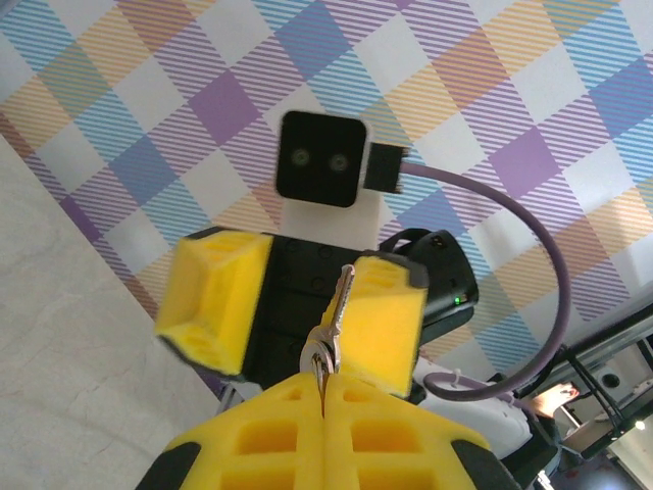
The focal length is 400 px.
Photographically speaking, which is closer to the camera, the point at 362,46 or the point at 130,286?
the point at 362,46

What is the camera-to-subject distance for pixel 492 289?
0.70 meters

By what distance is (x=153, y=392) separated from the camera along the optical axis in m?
0.57

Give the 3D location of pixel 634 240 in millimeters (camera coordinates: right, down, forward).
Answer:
(530, -10, 670)

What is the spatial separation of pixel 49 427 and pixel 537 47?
0.81m

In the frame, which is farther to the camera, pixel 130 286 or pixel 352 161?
pixel 130 286

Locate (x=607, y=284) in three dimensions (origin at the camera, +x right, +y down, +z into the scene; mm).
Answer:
(500, 66, 690)

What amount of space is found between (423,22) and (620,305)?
587mm

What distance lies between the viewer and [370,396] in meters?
0.08

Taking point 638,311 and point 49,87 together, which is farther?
point 638,311

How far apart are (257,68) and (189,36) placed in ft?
0.39

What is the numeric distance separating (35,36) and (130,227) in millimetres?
331

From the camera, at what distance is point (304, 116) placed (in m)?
0.18

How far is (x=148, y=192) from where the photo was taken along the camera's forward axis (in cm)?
68.0

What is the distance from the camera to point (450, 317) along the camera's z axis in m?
0.26

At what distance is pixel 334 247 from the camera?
0.19 m

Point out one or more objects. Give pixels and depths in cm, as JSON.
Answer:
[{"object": "key", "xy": [337, 310], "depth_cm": 10.1}]

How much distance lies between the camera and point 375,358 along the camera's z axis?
111 mm
